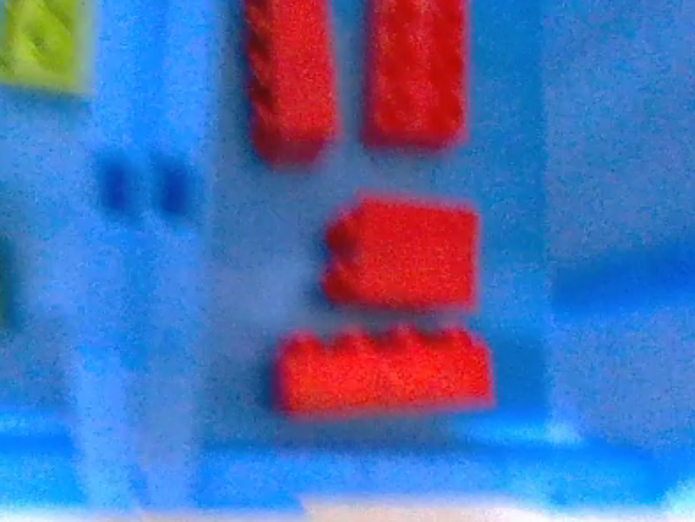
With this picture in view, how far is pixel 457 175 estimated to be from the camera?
0.254m

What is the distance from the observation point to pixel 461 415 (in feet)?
0.789

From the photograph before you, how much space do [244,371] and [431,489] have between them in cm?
7.6

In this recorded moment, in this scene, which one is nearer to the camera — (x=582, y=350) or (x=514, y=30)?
(x=582, y=350)

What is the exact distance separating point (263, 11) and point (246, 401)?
0.414ft

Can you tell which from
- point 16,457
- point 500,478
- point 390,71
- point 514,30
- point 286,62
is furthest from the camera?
point 514,30

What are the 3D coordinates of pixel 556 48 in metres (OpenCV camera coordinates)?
(0.073, -0.075, 0.259)

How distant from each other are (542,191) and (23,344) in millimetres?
186

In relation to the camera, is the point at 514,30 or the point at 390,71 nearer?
the point at 390,71

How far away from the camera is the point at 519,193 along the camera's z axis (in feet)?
0.842

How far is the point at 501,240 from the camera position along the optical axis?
0.828 ft

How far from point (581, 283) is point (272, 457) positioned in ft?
0.401

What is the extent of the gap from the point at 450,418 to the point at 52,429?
132 mm

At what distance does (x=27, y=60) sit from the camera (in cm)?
21.9

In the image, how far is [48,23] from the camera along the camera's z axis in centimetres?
22.3

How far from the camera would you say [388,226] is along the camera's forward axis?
213 millimetres

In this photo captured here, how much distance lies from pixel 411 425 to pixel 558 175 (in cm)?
10.2

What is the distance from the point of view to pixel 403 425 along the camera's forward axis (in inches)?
9.27

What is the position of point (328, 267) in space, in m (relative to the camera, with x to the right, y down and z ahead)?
(-0.006, 0.002, 0.232)

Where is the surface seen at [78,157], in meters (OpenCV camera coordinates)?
(-0.089, -0.034, 0.225)

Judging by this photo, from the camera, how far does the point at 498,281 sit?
25.0 centimetres

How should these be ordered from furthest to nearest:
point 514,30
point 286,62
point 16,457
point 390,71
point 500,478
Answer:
1. point 514,30
2. point 390,71
3. point 286,62
4. point 500,478
5. point 16,457

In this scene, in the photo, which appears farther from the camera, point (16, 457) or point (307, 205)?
point (307, 205)
